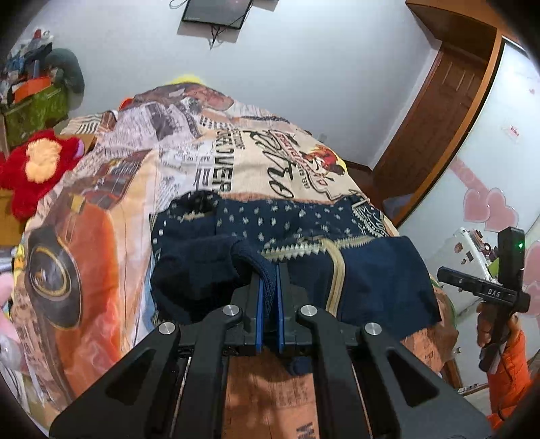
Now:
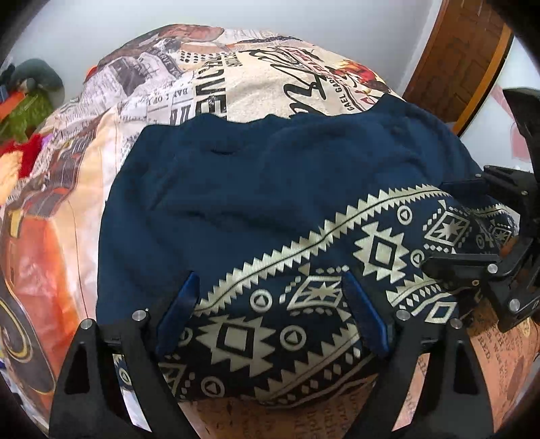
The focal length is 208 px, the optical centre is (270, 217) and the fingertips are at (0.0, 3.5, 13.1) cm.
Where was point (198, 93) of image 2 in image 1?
[216, 162]
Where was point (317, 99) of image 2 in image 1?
[286, 179]
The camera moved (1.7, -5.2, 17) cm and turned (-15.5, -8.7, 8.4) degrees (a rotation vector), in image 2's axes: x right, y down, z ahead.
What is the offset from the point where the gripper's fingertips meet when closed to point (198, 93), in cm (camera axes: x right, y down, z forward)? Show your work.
Same point in image 1: (216, 162)
Lens distortion: too large to triangulate
Depth ≈ 23.2 cm
Right of the camera ≈ -9.7 cm
Down from the camera ≈ -16.7 cm
Offset = (right, down, depth) - fingertips = (-9.7, -16.7, 23.2) - (0.0, 3.5, 13.1) = (-9.7, -20.2, 10.1) cm
Would closing now pinch that exact spot? no
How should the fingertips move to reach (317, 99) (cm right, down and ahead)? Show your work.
Same point in image 1: (286, 179)
Lens distortion: too large to triangulate
Depth ≈ 26.2 cm
Right of the camera ≈ 6.8 cm
Down from the camera ≈ -17.2 cm
Offset = (right, down, depth) - fingertips = (6.8, -17.2, 26.2) - (0.0, 3.5, 13.1) = (6.8, -20.7, 13.1) cm
Would closing now pinch that exact spot? no
